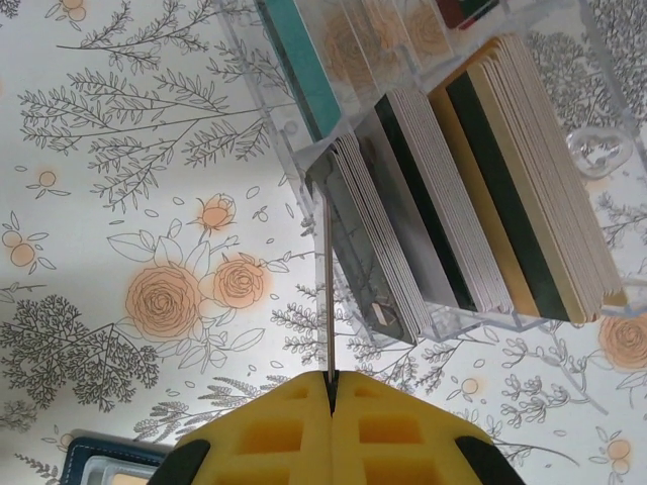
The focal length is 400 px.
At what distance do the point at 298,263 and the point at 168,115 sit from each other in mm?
104

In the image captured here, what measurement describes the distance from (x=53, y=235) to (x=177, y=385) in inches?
4.07

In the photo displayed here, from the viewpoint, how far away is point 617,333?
0.721 ft

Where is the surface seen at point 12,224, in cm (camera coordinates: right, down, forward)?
(-16.6, -0.9, 20.6)

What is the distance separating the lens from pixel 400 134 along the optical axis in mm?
141

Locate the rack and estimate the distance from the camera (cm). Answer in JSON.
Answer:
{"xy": [283, 111], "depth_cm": 21.0}

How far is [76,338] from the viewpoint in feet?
0.686

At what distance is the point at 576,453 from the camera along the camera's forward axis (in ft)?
0.724

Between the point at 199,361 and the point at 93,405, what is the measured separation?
62 mm

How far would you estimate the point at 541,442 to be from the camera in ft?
0.721

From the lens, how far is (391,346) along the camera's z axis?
8.48 inches

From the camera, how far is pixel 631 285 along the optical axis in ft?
0.720

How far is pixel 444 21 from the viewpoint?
0.143m

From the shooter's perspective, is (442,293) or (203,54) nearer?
(442,293)

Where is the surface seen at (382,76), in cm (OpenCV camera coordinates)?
(3.0, -8.9, 21.1)

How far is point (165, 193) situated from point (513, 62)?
171 mm

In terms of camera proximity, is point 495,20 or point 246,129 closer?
point 495,20

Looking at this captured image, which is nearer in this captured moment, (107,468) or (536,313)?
(536,313)

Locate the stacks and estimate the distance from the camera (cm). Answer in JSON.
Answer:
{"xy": [455, 182], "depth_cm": 13.7}
